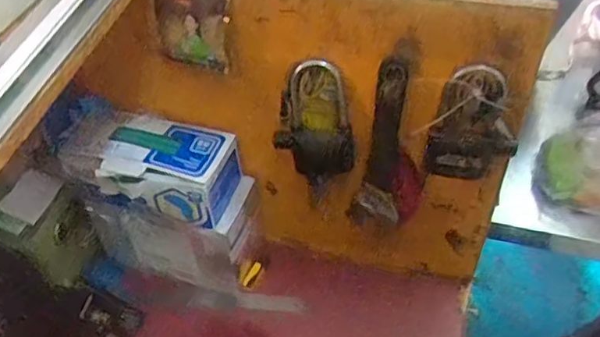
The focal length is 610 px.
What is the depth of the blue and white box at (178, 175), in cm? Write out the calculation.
Edge pixels: (108, 140), (237, 187)
Real size ≈ 17.6 cm
Size in pixels = √((237 − 108)² + (187 − 140)²) = 137 px
Depth = focal length × real size ÷ size in pixels = 610 × 17.6 ÷ 137 = 78.4 cm
